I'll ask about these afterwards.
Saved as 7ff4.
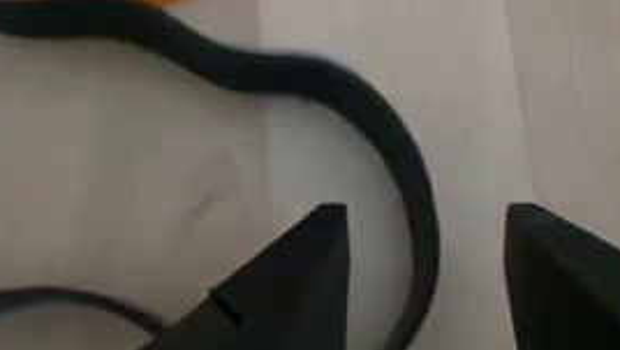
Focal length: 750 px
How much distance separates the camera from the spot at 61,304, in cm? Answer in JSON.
{"result_cm": 12.3}
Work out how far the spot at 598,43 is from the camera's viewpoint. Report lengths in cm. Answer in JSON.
{"result_cm": 13.9}
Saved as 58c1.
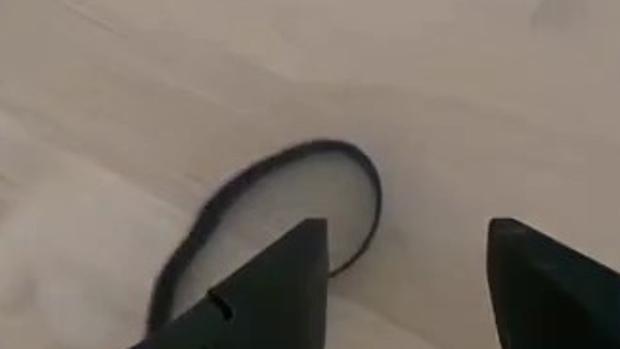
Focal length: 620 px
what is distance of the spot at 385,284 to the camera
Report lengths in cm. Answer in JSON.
{"result_cm": 17.0}
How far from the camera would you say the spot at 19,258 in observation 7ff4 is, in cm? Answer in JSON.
{"result_cm": 12.4}
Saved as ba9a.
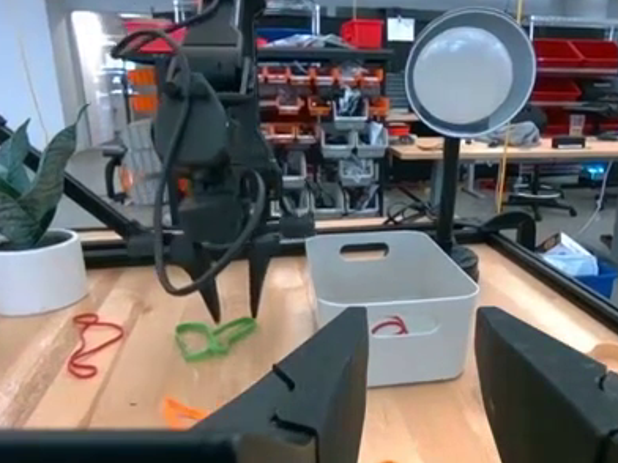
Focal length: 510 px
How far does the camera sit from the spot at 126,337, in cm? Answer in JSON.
{"result_cm": 53.7}
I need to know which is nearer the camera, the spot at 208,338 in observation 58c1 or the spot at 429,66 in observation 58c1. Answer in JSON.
{"result": "spot at 208,338 in observation 58c1"}
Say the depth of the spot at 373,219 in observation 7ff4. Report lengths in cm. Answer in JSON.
{"result_cm": 13.0}
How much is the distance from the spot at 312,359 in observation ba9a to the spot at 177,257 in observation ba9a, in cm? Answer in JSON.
{"result_cm": 44.2}
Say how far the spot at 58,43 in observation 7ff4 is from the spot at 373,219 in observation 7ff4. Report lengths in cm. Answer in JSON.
{"result_cm": 6.3}
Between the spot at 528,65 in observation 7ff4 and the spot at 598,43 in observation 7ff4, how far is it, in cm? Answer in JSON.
{"result_cm": 1.5}
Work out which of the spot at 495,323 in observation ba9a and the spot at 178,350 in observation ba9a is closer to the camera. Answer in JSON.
{"result": "spot at 495,323 in observation ba9a"}
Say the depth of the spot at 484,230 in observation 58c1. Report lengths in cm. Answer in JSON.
{"result_cm": 17.0}
